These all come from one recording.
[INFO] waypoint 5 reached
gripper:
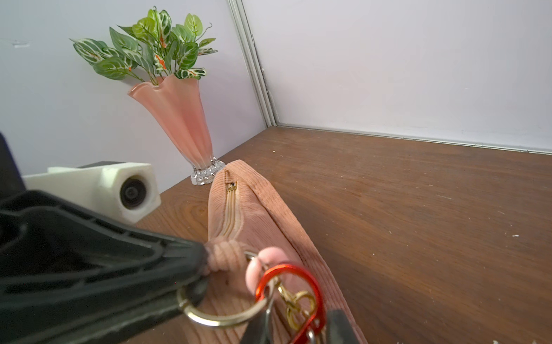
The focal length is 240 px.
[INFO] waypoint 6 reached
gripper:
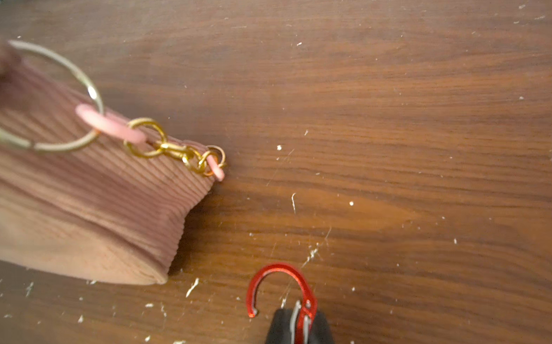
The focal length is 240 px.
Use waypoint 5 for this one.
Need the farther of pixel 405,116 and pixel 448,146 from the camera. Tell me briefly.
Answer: pixel 405,116
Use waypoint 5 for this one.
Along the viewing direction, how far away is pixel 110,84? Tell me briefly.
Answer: 58.1 centimeters.
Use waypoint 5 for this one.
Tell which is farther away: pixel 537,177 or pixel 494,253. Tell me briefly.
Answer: Pixel 537,177 is farther.
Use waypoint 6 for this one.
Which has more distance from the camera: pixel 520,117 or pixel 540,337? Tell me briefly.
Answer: Pixel 520,117.
